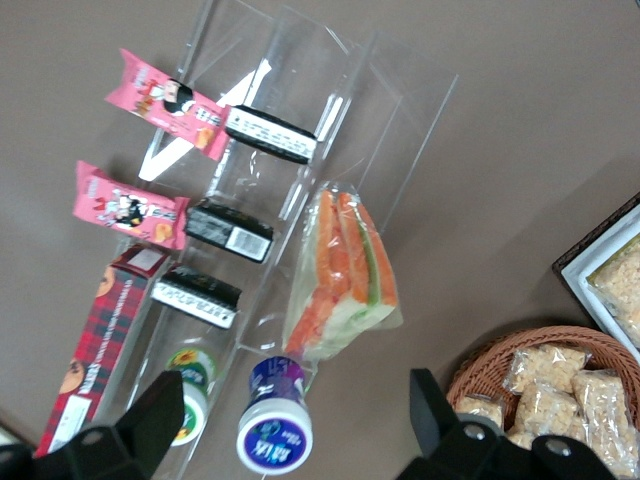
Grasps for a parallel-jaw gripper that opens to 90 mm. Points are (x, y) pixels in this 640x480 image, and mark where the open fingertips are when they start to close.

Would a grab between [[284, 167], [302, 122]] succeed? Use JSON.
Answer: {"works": true}

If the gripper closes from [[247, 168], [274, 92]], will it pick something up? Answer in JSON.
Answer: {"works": true}

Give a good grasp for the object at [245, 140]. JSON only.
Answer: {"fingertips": [[262, 163], [283, 108]]}

